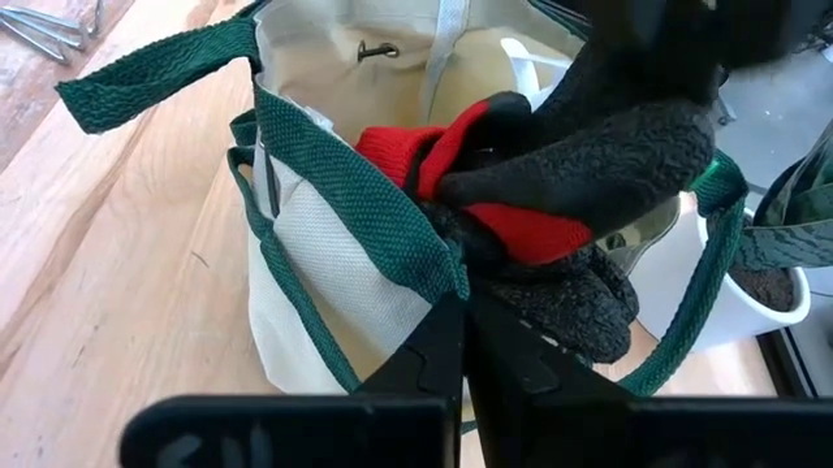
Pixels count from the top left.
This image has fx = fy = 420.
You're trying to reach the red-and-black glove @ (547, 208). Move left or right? right
